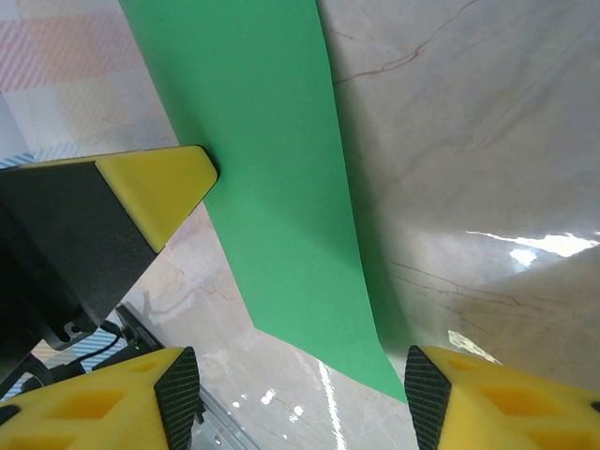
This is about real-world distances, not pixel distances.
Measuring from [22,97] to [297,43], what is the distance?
42.1cm

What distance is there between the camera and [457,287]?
0.09m

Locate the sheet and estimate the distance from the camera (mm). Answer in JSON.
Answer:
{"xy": [272, 187], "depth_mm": 121}

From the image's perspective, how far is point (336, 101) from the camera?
8.9 centimetres

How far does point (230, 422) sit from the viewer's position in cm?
32.7

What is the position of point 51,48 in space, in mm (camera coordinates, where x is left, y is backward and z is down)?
(159, -238, -116)

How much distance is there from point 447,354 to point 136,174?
0.342 ft

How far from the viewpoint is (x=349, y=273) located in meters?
0.11

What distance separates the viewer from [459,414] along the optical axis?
6.4 cm

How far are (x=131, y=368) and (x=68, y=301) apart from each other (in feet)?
0.22

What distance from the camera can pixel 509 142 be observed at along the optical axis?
0.214 feet

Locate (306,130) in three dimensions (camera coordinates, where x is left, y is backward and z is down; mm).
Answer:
(-3, -99, -26)

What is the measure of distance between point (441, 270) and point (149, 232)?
9.0 centimetres

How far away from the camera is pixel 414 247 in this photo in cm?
9.1

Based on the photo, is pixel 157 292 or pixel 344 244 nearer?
pixel 344 244

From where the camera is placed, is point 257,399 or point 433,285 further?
point 257,399

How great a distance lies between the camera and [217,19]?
4.13 inches
